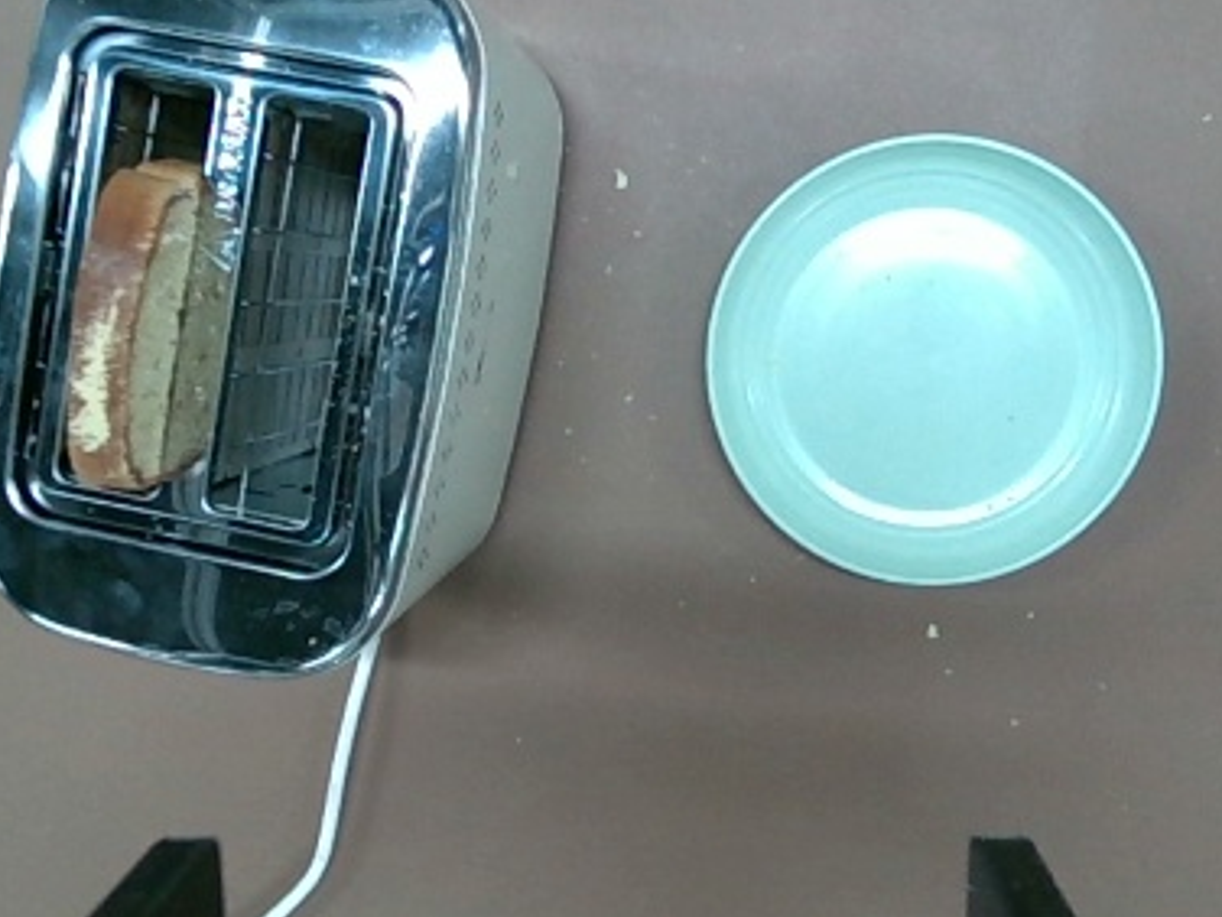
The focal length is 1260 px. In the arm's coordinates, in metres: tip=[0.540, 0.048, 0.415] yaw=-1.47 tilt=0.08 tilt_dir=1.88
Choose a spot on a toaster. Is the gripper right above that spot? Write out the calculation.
Toaster: pixel (368, 131)
Going straight down, the gripper lands at: (733, 430)
Offset right in the picture ≈ -0.117 m
Offset up in the picture ≈ 0.122 m
Picture right, in the arm's axes = (cos(yaw), sin(yaw)) = (cos(-1.47), sin(-1.47)) = (0.101, -0.995)
Picture up, in the arm's axes = (-sin(yaw), cos(yaw)) = (0.995, 0.101)
Move = offset right * picture right + offset up * picture up = -0.117 * (0.101, -0.995) + 0.122 * (0.995, 0.101) = (0.110, 0.129) m
Target = tip + move = (0.540, 0.048) + (0.110, 0.129) = (0.650, 0.177) m
Distance to move = sqrt(0.110^2 + 0.129^2) = 0.170 m
Lined up (within 0.02 m)? 0.170 >= 0.02, so no
